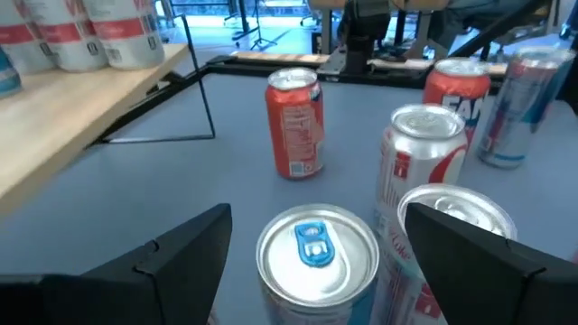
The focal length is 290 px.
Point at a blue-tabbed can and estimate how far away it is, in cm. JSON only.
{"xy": [316, 262], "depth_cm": 12.0}
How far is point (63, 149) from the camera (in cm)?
19.4
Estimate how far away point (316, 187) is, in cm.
38.6
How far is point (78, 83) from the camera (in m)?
0.286
